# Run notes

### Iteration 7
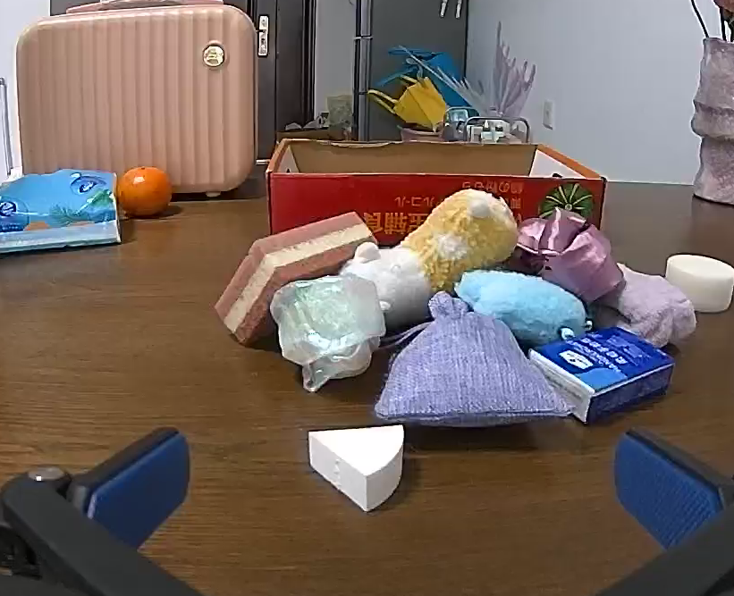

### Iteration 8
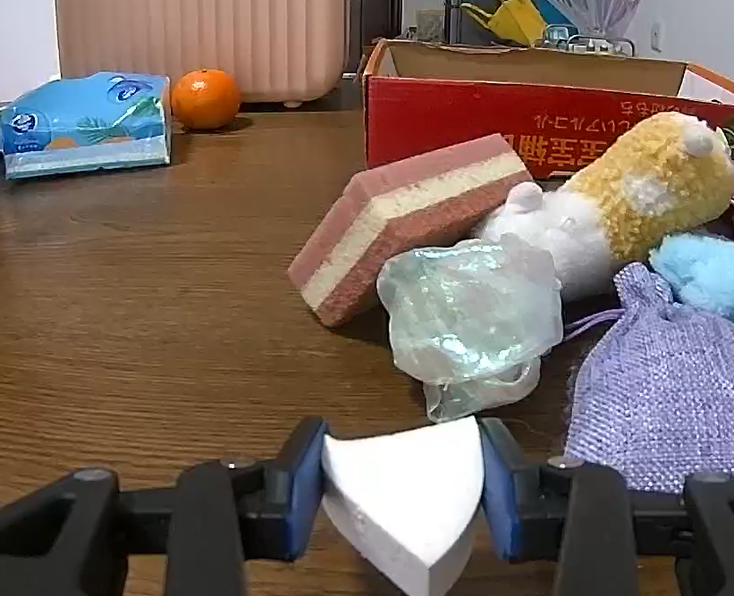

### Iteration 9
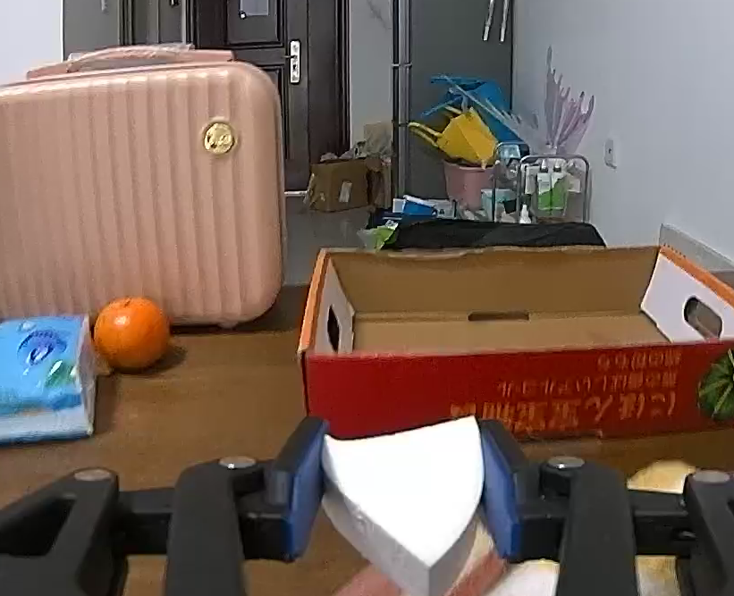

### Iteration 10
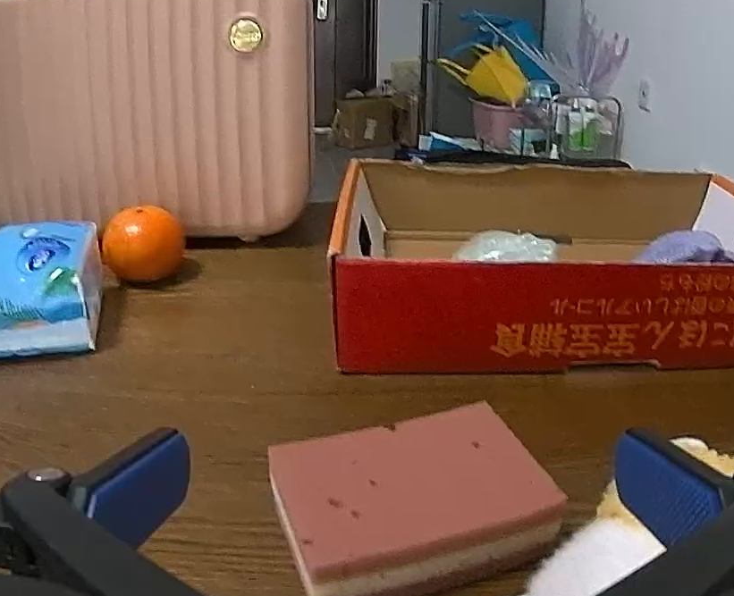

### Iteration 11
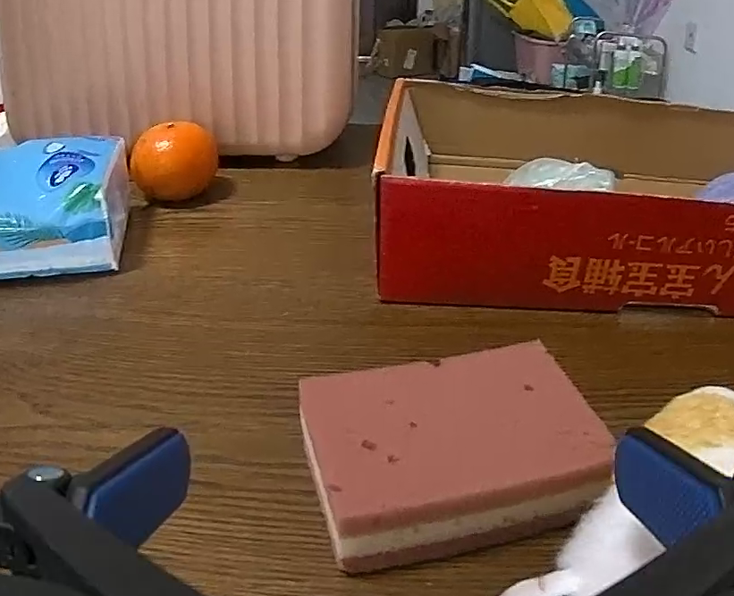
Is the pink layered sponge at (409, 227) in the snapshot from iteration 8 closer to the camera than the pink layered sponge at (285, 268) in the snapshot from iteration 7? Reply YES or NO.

YES.

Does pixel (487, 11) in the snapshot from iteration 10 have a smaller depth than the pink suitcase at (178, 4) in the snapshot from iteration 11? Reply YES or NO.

NO.

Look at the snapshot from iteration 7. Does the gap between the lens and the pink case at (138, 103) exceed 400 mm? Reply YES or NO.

YES.

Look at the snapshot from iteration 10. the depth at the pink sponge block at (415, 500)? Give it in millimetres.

238 mm.

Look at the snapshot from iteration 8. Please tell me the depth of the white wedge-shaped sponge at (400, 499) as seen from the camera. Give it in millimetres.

129 mm.

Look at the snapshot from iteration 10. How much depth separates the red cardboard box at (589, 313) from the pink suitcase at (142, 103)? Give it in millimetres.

146 mm.

